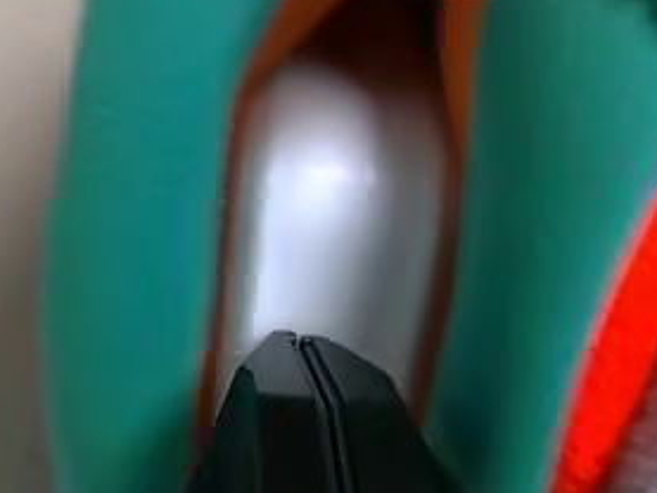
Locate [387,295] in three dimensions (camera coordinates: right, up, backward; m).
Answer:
(0.008, -0.007, -0.139)

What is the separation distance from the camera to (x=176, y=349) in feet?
0.408

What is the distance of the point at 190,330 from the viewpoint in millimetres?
125

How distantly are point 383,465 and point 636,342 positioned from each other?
0.136 feet

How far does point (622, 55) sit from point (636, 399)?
4.3 cm

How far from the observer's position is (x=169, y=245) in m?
0.122

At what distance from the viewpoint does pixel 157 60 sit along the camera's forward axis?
10.9 cm

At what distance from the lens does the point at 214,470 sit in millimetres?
95

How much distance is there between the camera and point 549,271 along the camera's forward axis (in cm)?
11.8

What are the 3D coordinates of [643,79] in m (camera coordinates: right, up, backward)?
(0.035, 0.019, -0.112)

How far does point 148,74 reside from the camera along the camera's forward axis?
11.0 centimetres

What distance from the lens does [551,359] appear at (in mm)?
120

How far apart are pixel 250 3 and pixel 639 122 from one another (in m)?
0.046

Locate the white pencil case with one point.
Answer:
(333, 207)
